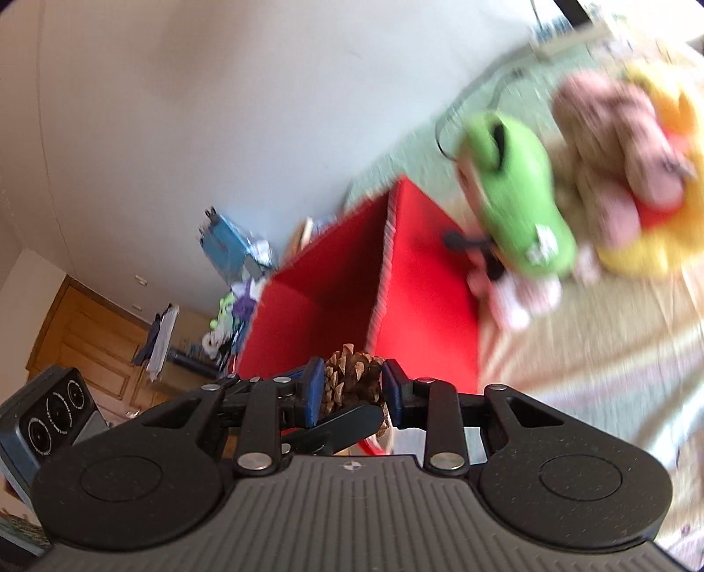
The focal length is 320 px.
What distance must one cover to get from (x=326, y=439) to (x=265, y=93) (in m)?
0.77

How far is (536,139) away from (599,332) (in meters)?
0.15

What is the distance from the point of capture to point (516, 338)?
25.0cm

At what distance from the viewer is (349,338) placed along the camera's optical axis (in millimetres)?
452

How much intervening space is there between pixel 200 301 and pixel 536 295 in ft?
5.49

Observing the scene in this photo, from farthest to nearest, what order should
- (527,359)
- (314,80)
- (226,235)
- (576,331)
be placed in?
(226,235)
(314,80)
(527,359)
(576,331)

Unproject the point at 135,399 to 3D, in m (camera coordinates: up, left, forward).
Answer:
(-0.914, 1.746, 2.092)

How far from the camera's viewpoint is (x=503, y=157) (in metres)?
0.18

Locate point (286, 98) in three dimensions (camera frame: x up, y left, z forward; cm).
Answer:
(43.2, 15.5, 66.4)

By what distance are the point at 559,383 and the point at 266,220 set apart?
3.164 ft

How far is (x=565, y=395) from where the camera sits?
0.19 metres

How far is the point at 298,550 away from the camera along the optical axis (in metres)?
0.04

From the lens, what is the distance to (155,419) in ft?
0.21

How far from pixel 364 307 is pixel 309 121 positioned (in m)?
0.50

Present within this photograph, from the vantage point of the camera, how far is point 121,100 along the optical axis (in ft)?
2.22

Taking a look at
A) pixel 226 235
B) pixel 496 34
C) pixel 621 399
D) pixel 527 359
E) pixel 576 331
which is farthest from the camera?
pixel 226 235

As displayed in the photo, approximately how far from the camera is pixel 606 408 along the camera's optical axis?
15.9 cm

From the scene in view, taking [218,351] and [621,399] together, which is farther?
[218,351]

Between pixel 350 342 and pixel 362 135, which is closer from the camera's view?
pixel 350 342

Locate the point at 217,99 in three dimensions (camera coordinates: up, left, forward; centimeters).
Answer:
(46.6, 34.1, 67.9)

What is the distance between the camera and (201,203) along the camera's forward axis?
1005 mm

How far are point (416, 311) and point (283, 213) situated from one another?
32.15 inches

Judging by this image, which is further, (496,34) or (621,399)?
(496,34)
